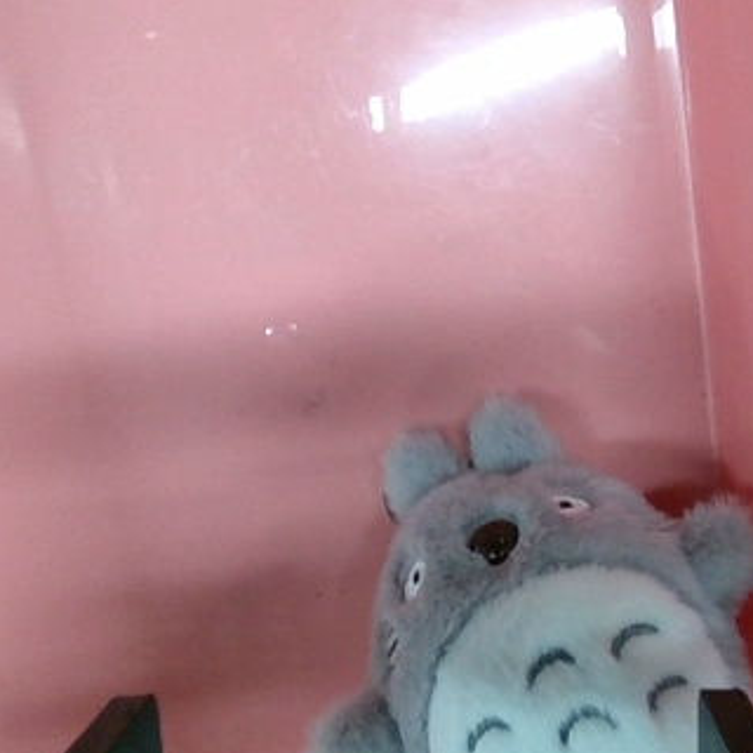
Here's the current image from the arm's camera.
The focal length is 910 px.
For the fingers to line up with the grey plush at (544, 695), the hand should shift 22 millimeters right.
